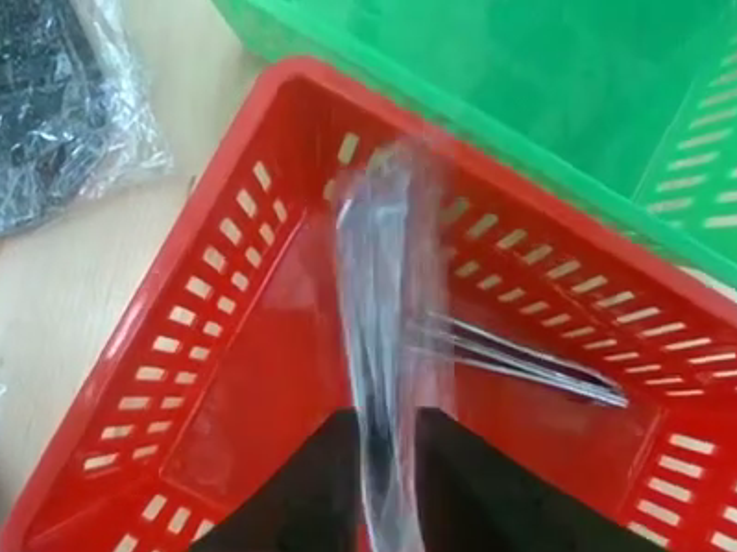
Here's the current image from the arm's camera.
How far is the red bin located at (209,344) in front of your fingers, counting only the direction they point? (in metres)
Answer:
0.048 metres more.
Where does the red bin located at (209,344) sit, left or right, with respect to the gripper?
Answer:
For the red bin located at (209,344), it's left.
